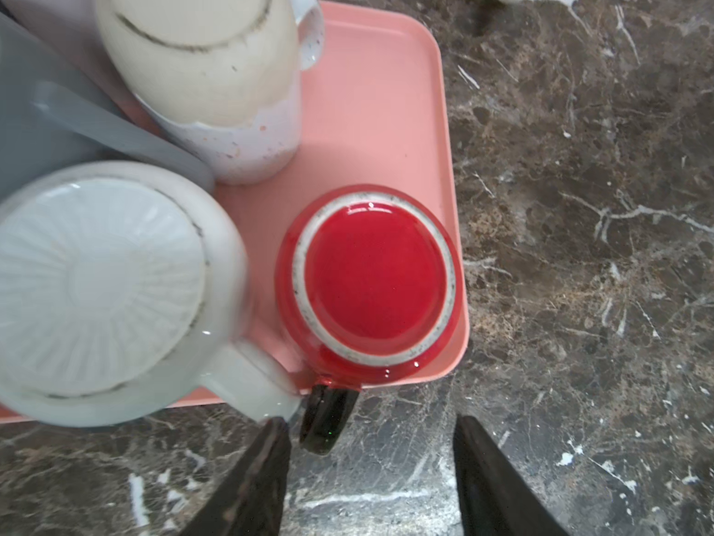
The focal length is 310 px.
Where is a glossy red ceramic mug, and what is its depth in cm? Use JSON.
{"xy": [368, 277], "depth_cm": 13.0}
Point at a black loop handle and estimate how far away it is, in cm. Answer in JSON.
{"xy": [331, 402], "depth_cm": 13.6}
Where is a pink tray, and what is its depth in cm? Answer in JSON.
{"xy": [374, 126], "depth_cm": 24.2}
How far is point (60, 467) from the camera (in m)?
0.17
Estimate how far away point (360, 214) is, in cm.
13.4
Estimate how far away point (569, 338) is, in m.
0.24
